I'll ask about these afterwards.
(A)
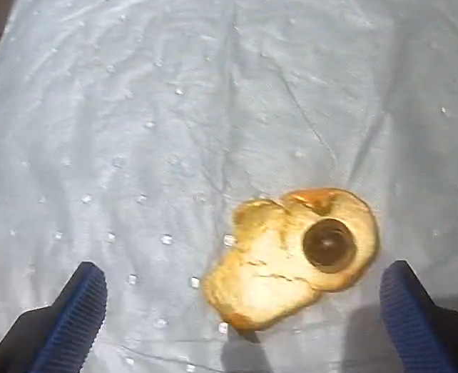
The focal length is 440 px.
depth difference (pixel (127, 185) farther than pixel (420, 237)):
4.2 cm.
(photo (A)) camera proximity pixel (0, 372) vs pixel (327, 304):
Pixel (0, 372).
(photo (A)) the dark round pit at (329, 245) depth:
19.5 cm.
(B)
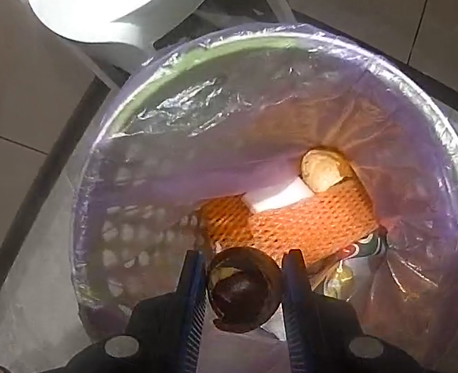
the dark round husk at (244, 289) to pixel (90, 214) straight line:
20.0 cm.
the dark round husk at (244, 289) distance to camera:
12.1 cm.
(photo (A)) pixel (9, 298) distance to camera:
23.5 cm.
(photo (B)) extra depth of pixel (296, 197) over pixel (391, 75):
19.3 cm.
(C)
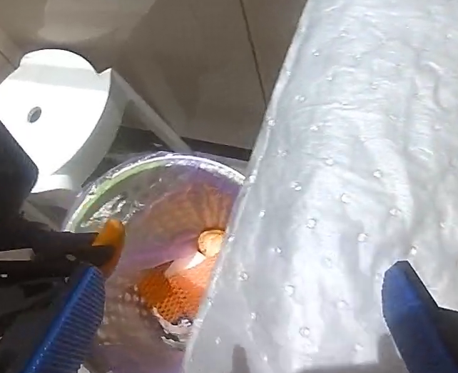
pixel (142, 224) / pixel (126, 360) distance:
17.0 cm.
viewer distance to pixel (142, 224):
53.6 cm.
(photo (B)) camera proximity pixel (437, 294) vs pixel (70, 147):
Pixel (437, 294).
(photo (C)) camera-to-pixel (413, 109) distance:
28.9 cm.
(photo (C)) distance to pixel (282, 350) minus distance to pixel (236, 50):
-38.6 cm.
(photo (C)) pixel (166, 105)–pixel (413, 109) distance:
67.3 cm.
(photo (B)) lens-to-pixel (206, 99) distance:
29.9 cm.
